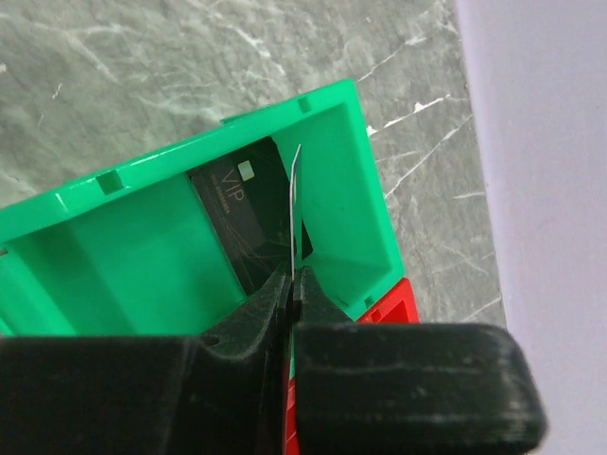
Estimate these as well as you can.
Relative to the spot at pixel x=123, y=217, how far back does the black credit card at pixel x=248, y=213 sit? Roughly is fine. 0.04 m
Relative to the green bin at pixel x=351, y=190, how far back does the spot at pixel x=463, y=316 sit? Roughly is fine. 0.22 m
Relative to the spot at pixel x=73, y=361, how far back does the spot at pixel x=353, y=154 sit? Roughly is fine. 0.16 m
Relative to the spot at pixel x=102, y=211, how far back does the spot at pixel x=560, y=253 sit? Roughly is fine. 0.24 m
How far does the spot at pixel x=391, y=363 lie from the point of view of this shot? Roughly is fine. 0.03 m
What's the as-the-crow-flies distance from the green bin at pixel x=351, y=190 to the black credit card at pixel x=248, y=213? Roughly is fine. 0.07 m
